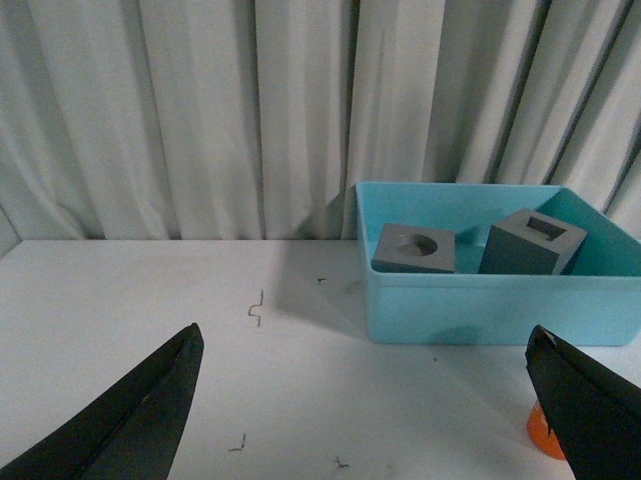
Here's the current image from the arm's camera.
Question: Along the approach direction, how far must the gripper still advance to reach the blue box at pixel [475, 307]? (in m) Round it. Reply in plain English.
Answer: For the fingertips to be even with the blue box at pixel [475, 307], the arm must advance 0.25 metres.

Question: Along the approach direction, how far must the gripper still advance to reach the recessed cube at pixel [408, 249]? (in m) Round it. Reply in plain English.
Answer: For the fingertips to be even with the recessed cube at pixel [408, 249], the arm must advance 0.34 metres.

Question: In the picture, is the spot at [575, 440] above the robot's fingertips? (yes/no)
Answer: No.

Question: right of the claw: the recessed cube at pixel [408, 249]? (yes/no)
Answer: Yes.

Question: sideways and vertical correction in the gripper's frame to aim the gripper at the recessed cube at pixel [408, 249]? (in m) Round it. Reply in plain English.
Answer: To center the recessed cube at pixel [408, 249] on the tool axis, the gripper moves 0.10 metres to the right and 0.18 metres down.

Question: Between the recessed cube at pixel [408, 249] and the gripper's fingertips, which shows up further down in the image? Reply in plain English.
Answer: The gripper's fingertips are further down in the image.

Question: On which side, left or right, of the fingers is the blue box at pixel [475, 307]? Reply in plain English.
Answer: Relative to the gripper, the blue box at pixel [475, 307] is on the right.

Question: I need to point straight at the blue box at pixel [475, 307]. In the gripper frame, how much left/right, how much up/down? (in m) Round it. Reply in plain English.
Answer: The sideways and vertical offset from the gripper's axis to the blue box at pixel [475, 307] is 0.15 metres to the right and 0.20 metres down.

